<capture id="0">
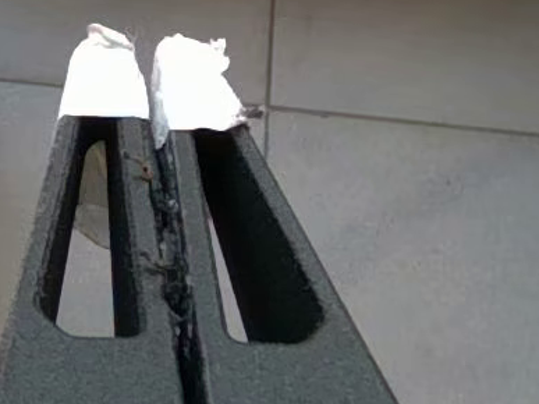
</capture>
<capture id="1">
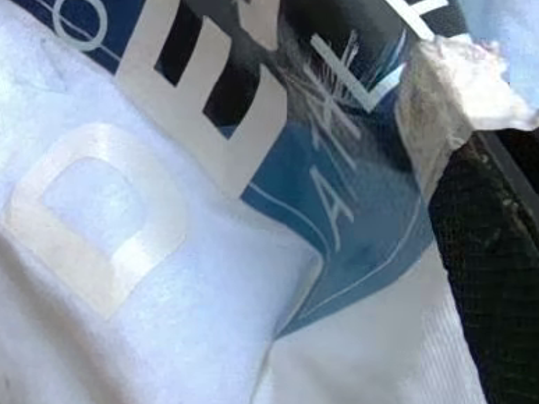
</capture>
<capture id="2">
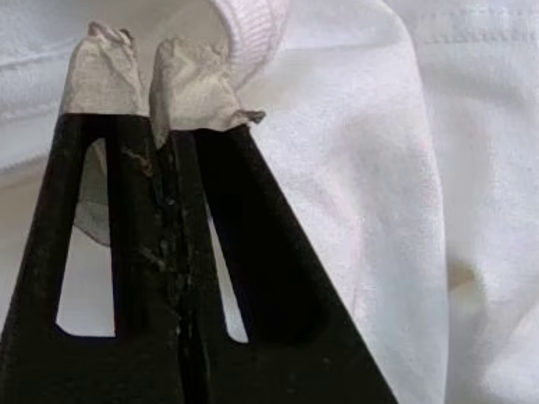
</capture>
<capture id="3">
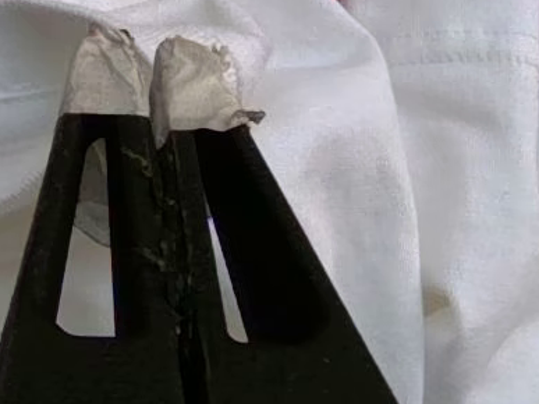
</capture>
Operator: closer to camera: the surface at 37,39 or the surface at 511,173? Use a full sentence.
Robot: Comparing the surface at 37,39 with the surface at 511,173, the nearer to the camera is the surface at 37,39.
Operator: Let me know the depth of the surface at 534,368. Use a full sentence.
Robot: The z-distance from the camera to the surface at 534,368 is 22.6 centimeters.
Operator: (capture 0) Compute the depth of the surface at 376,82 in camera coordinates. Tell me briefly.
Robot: The surface at 376,82 is at a depth of 79.9 centimeters.
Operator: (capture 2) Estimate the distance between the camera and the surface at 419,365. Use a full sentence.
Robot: Along the camera's viewing axis, the surface at 419,365 is 20.0 centimeters out.
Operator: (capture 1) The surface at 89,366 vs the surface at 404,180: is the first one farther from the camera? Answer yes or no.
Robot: Yes
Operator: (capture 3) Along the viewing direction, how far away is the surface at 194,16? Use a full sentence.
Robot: Measured from the camera, the surface at 194,16 is 16.9 centimeters away.
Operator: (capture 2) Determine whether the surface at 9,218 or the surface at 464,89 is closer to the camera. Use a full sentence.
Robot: For the surface at 9,218 versus the surface at 464,89, closer to the camera is the surface at 9,218.
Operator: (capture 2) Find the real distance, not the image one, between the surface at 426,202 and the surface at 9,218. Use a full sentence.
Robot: The segment joining the surface at 426,202 and the surface at 9,218 has a length of 9.1 centimeters.
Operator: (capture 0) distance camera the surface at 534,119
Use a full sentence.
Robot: Looking through the camera, the surface at 534,119 is about 81.9 centimeters away.
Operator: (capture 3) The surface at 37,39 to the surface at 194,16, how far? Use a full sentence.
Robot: The surface at 37,39 and the surface at 194,16 sit about 3.3 centimeters from each other.
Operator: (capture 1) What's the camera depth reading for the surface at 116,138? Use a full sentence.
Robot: The surface at 116,138 lies at roughly 21.0 centimeters from the camera.
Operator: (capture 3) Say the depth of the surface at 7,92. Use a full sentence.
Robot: The distance from the camera to the surface at 7,92 is 15.2 centimeters.
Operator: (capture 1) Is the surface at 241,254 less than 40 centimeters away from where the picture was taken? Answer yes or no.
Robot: Yes
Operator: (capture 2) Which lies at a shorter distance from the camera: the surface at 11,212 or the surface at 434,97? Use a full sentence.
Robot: Comparing the surface at 11,212 with the surface at 434,97, the nearer to the camera is the surface at 11,212.
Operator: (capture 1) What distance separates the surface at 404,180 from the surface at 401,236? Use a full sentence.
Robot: The vector from the surface at 404,180 to the surface at 401,236 has a length of 1.1 centimeters.
